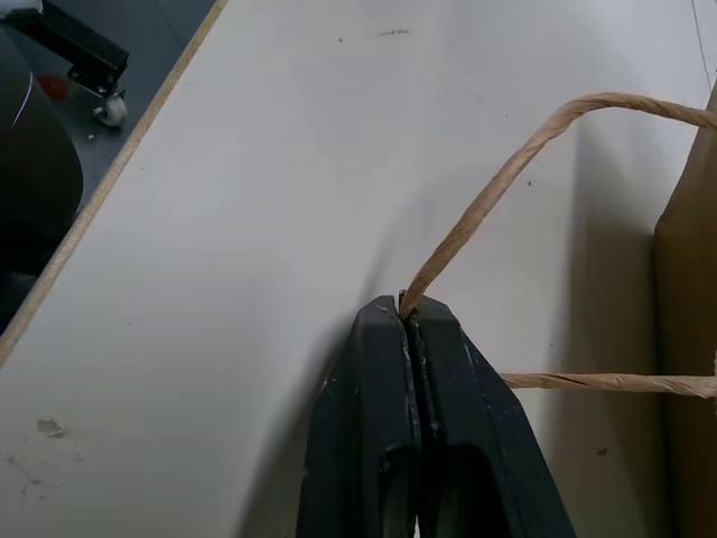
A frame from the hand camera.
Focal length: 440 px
Query: Which is at less depth: point column 92, row 93 or point column 48, row 316?
Result: point column 48, row 316
Query: Tell me the distance between the camera and point column 159, row 305.
Result: 8.2 cm
Query: So how far away from us is point column 401, row 317 in this picture?
Result: 8.6 cm
Query: How far is point column 291, row 184 from where the picture was taken?
Result: 10.8 cm
Query: what is distance between point column 159, row 305 and point column 291, row 184
Result: 4.3 cm
